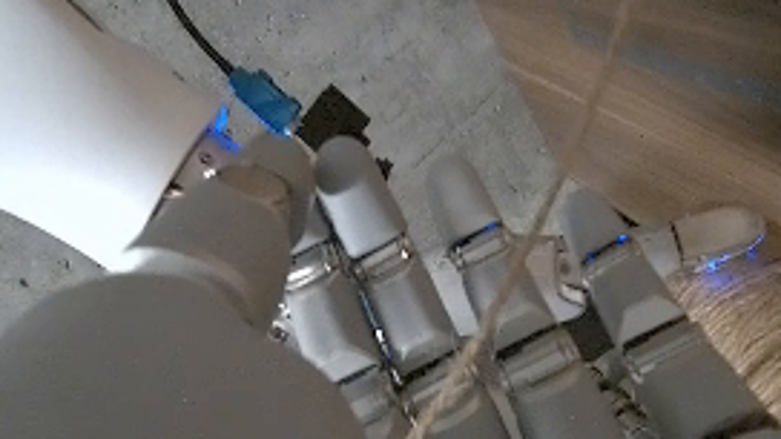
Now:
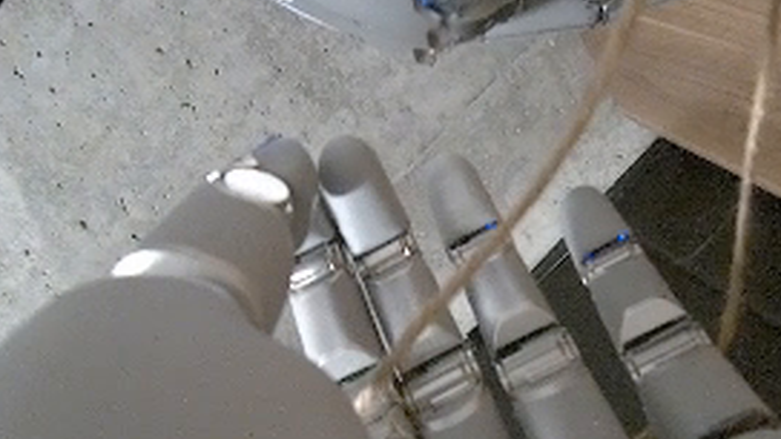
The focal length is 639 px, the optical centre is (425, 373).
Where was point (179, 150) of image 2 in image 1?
hidden
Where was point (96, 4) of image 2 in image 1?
hidden
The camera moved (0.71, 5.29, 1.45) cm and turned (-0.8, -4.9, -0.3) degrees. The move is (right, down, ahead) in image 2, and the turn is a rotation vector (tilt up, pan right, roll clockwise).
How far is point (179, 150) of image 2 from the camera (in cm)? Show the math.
Same point in image 1: hidden, so can't triangulate
Estimated depth ≈ 72.9 cm
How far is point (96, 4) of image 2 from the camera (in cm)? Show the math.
Same point in image 1: hidden, so can't triangulate
Estimated depth ≈ 63.9 cm
